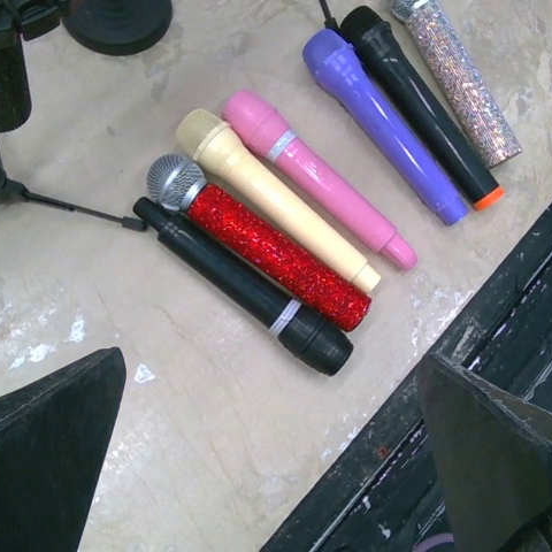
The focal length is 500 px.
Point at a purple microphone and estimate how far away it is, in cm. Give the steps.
Location: (340, 77)
Edge pixels: (313, 35), (451, 223)
Apparent size = sqrt((451 - 313)^2 + (223 - 35)^2) = 233 px
Actual size: about 23.1 cm
Depth = focal length * actual size / apparent size = 500 * 23.1 / 233 = 49.6 cm
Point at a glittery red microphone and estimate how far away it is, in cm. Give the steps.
Location: (178, 189)
Edge pixels: (152, 165), (365, 312)
Apparent size = sqrt((365 - 152)^2 + (312 - 165)^2) = 259 px
Actual size: about 22.7 cm
Depth = focal length * actual size / apparent size = 500 * 22.7 / 259 = 43.8 cm
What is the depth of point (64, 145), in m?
0.466
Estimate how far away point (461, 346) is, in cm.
49.3
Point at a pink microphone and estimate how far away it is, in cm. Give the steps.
Location: (253, 117)
Edge pixels: (230, 98), (406, 268)
Apparent size = sqrt((406 - 230)^2 + (268 - 98)^2) = 245 px
Actual size: about 23.2 cm
Depth = focal length * actual size / apparent size = 500 * 23.2 / 245 = 47.3 cm
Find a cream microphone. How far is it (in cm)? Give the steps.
Location: (208, 140)
Edge pixels: (186, 117), (367, 292)
Apparent size = sqrt((367 - 186)^2 + (292 - 117)^2) = 252 px
Actual size: about 22.9 cm
Depth = focal length * actual size / apparent size = 500 * 22.9 / 252 = 45.4 cm
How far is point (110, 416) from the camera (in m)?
0.137
